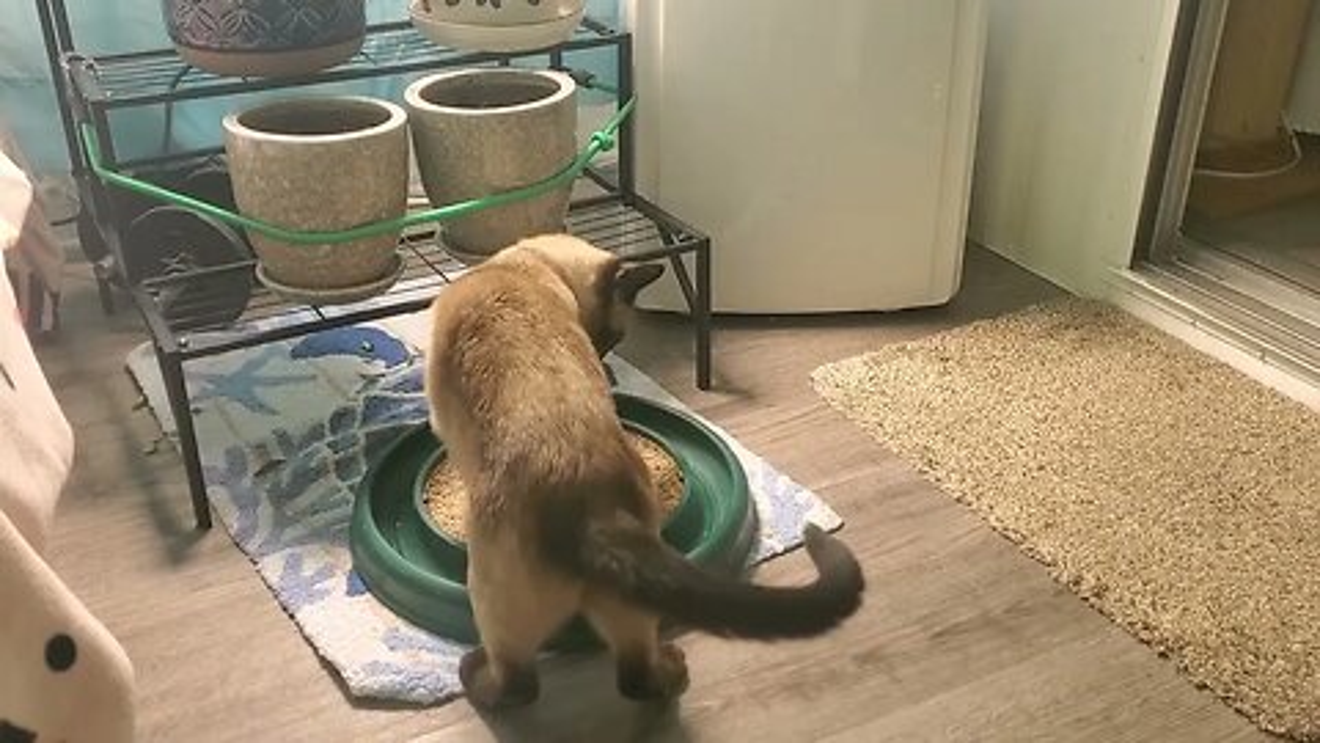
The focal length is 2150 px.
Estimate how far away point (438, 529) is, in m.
2.149
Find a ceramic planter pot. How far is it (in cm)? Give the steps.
Position in the image: (323, 191)
Opposite edges: (303, 100), (342, 301)
Apparent span = sqrt((342 - 303)**2 + (301 - 100)**2) = 205 px
Actual span ~ 21.3 cm
Distance from the camera = focal length * actual span / apparent span = 2150 * 21.3 / 205 = 223.4 cm
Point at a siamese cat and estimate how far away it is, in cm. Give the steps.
Position in the image: (576, 482)
Opposite edges: (471, 273), (680, 692)
Apparent span = sqrt((680 - 471)**2 + (692 - 273)**2) = 468 px
Actual span ~ 41.0 cm
Distance from the camera = focal length * actual span / apparent span = 2150 * 41.0 / 468 = 188.4 cm
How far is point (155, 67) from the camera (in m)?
2.506
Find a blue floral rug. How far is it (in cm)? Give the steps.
Position in the image: (320, 463)
Opposite edges: (166, 430), (837, 524)
Apparent span = sqrt((837 - 166)**2 + (524 - 430)**2) = 678 px
Actual span ~ 74.1 cm
Distance from the camera = focal length * actual span / apparent span = 2150 * 74.1 / 678 = 235.0 cm
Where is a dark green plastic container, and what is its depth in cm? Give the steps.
Position in the image: (444, 562)
Opposite edges: (353, 551), (746, 485)
Apparent span = sqrt((746 - 353)**2 + (551 - 485)**2) = 399 px
Actual span ~ 40.7 cm
Distance from the camera = focal length * actual span / apparent span = 2150 * 40.7 / 399 = 219.3 cm
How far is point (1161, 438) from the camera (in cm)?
241.8
